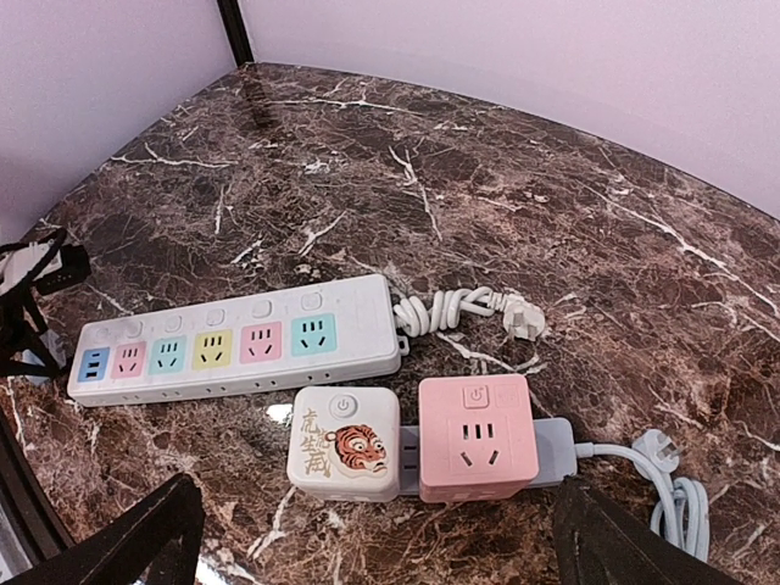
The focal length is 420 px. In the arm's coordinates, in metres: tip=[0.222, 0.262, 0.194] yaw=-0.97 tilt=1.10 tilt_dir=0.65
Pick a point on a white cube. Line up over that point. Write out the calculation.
White cube: pixel (344, 441)
Going straight down, the gripper lands at: (405, 543)
Offset right in the picture ≈ -0.027 m
Offset up in the picture ≈ 0.047 m
Picture right, in the arm's axes = (cos(yaw), sin(yaw)) = (cos(-0.97), sin(-0.97)) = (0.565, -0.825)
Picture up, in the arm's axes = (-sin(yaw), cos(yaw)) = (0.825, 0.565)
Move = offset right · picture right + offset up · picture up = -0.027 · (0.565, -0.825) + 0.047 · (0.825, 0.565) = (0.024, 0.049) m
Goal = tip + move = (0.222, 0.262) + (0.024, 0.049) = (0.246, 0.311) m
Length of the move = √(0.024² + 0.049²) = 0.055 m
Lined up before the move (within 0.02 m)? 0.055 ≥ 0.02, so no
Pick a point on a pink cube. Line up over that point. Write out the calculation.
Pink cube: pixel (479, 436)
Going straight down, the gripper lands at: (405, 543)
Offset right in the picture ≈ 0.041 m
Offset up in the picture ≈ 0.047 m
Picture right, in the arm's axes = (cos(yaw), sin(yaw)) = (cos(-0.97), sin(-0.97)) = (0.565, -0.825)
Picture up, in the arm's axes = (-sin(yaw), cos(yaw)) = (0.825, 0.565)
Move = offset right · picture right + offset up · picture up = 0.041 · (0.565, -0.825) + 0.047 · (0.825, 0.565) = (0.062, -0.007) m
Goal = tip + move = (0.222, 0.262) + (0.062, -0.007) = (0.284, 0.255) m
Length of the move = √(0.062² + (-0.007)²) = 0.062 m
Lined up before the move (within 0.02 m)? 0.062 ≥ 0.02, so no
